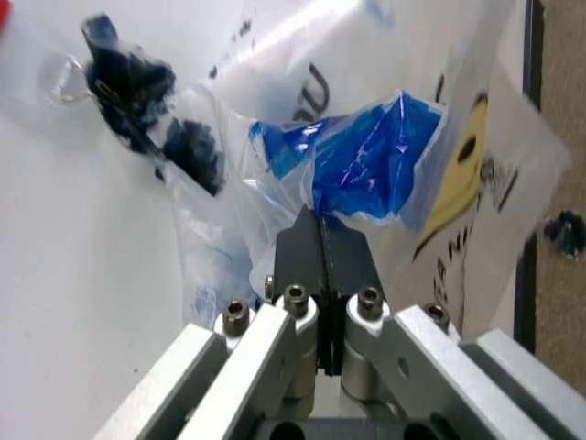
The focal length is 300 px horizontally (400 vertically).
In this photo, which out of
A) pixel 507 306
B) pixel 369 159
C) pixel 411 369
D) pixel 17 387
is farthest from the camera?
pixel 507 306

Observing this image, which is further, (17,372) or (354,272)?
(17,372)

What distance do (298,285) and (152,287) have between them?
0.156 m

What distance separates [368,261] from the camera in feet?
0.357

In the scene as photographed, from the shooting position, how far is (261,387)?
0.219ft

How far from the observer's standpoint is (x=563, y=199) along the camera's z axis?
49.4 centimetres

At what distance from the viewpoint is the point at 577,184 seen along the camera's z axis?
48.3cm

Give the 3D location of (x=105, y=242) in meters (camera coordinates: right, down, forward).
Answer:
(-0.125, 0.011, 0.200)

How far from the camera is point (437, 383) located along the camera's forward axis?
64mm

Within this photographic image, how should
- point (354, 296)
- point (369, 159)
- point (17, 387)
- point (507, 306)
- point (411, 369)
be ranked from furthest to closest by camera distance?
point (507, 306) > point (17, 387) > point (369, 159) > point (354, 296) > point (411, 369)

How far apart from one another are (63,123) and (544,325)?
638 mm

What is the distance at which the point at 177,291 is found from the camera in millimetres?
220

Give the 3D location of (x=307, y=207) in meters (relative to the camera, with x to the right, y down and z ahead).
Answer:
(0.008, -0.005, 0.138)

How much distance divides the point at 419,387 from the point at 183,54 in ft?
0.783

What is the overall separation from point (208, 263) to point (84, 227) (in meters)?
0.081

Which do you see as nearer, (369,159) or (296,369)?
(296,369)

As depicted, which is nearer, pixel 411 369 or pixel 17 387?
pixel 411 369

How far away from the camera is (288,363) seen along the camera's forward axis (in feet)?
0.268

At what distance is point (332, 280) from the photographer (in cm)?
10.1

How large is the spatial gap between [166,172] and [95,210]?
0.162ft

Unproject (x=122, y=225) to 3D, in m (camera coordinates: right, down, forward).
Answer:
(-0.117, 0.002, 0.206)

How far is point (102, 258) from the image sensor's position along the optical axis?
0.198 m

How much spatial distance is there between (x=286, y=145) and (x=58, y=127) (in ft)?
0.523
